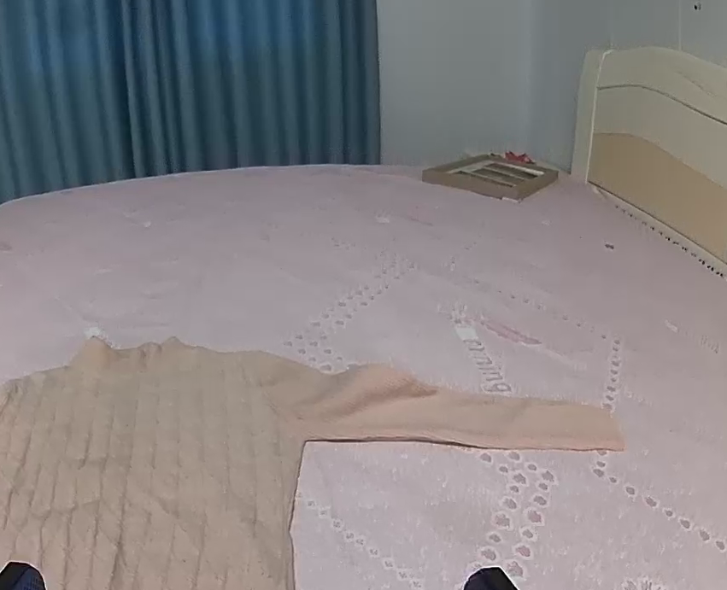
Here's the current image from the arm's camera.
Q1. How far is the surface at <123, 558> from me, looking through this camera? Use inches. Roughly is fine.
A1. 14 inches

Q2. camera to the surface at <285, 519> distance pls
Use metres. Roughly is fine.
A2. 0.42 metres

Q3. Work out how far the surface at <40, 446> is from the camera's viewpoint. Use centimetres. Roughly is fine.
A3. 47 centimetres

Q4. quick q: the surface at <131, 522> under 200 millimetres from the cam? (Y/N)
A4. N

